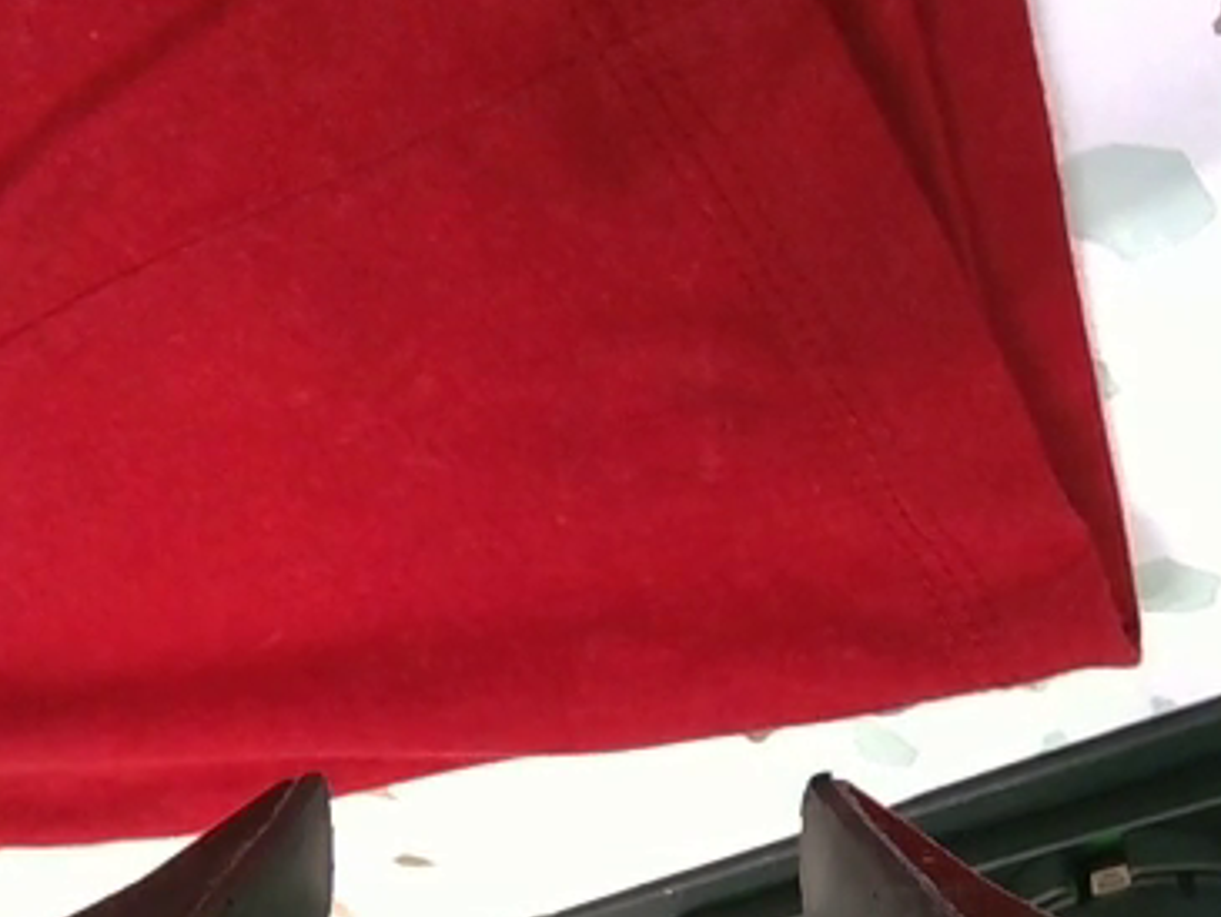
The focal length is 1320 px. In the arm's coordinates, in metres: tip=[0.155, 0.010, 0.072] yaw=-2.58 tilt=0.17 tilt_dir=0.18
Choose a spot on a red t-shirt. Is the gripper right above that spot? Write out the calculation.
Red t-shirt: at (152, 316)
Going straight down, the gripper lands at: (635, 436)
Error right in the image ≈ -0.069 m
Error up in the image ≈ 0.015 m
Image right, in the arm's axes = (cos(yaw), sin(yaw)) = (cos(-2.58), sin(-2.58)) = (-0.846, -0.533)
Image up, in the arm's axes = (-sin(yaw), cos(yaw)) = (0.533, -0.846)
Move = error right × image right + error up × image up = -0.069 × (-0.846, -0.533) + 0.015 × (0.533, -0.846) = (0.066, 0.024) m
Goal = tip + move = (0.155, 0.010) + (0.066, 0.024) = (0.221, 0.034) m
Distance to move = √(0.066² + 0.024²) = 0.070 m
Lined up (within 0.02 m)? 0.070 ≥ 0.02, so no
